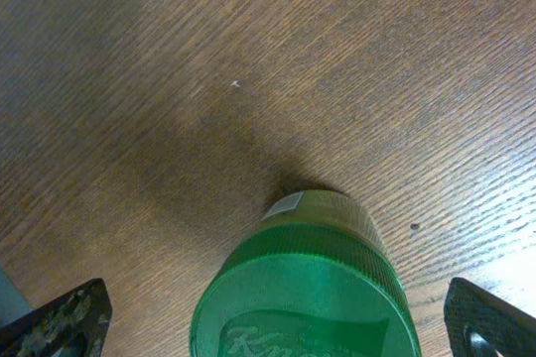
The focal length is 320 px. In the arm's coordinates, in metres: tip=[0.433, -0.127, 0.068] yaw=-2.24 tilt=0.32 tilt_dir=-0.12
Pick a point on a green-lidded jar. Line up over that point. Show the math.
Green-lidded jar: pixel (304, 298)
Where the gripper would land: (279, 295)
Error right in the image ≈ 0.007 m
Error up in the image ≈ 0.002 m
Image right, in the arm's axes = (cos(yaw), sin(yaw)) = (cos(-2.24), sin(-2.24)) = (-0.620, -0.784)
Image up, in the arm's axes = (-sin(yaw), cos(yaw)) = (0.784, -0.620)
Move = error right · image right + error up · image up = 0.007 · (-0.620, -0.784) + 0.002 · (0.784, -0.620) = (-0.003, -0.007) m
Target = tip + move = (0.433, -0.127) + (-0.003, -0.007) = (0.430, -0.134) m
Distance to move = √((-0.003)² + (-0.007)²) = 0.008 m
Lined up before the move (within 0.02 m)? 0.008 < 0.02, so yes
